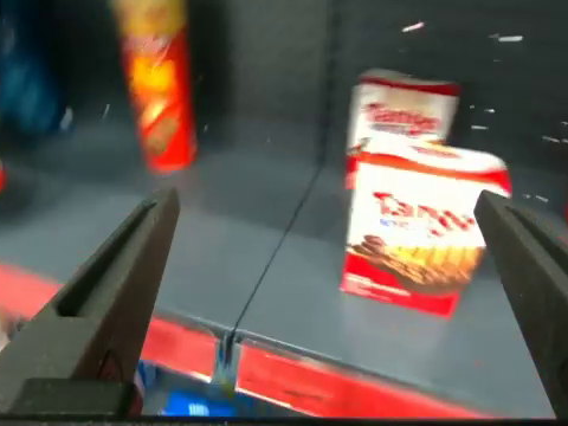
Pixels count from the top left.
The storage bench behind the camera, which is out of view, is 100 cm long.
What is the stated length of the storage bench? 100 cm
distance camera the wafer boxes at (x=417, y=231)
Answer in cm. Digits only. 28.1
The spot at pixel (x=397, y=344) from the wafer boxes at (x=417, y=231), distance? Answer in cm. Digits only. 9.4
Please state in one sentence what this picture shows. The picture shows a gripper's view of a dark grey shelf holding two red and white Tango boxes and a blurred orange, red and yellow package.
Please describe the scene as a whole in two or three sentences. A dark grey shelf with a red front edge holds two red and white Tango boxes on the right, one behind the other, and a blurred orange, red and yellow package towards the upper left. Dark gripper fingers are visible at the left and right edges of the picture. A blurred blue object is at the far left, and further blue items appear below the shelf edge.
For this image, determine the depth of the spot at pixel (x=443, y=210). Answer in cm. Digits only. 26.4
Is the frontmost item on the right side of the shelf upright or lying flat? Upright
